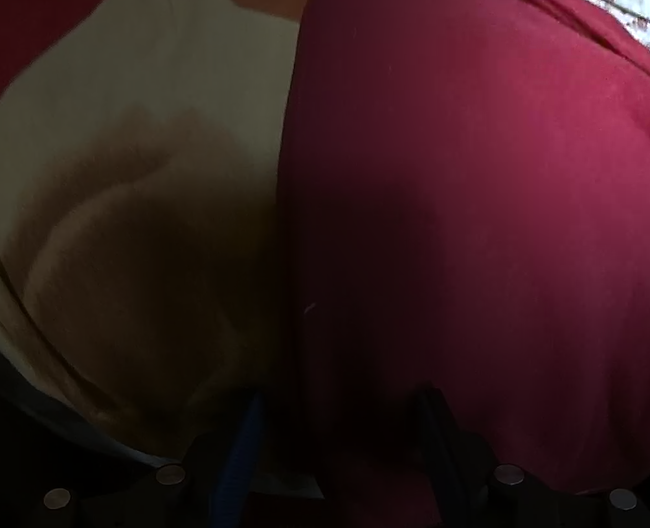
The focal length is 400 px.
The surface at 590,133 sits 14 cm from the camera.
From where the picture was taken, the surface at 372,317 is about 11 cm away.
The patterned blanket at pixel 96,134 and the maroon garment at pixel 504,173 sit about 13 cm from each other.
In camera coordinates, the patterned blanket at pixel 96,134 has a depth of 10 cm.
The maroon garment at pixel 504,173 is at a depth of 13 cm.
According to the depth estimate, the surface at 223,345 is 11 cm from the camera.
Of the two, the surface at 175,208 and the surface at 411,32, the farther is the surface at 411,32.
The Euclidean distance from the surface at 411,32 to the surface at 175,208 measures 11 cm.
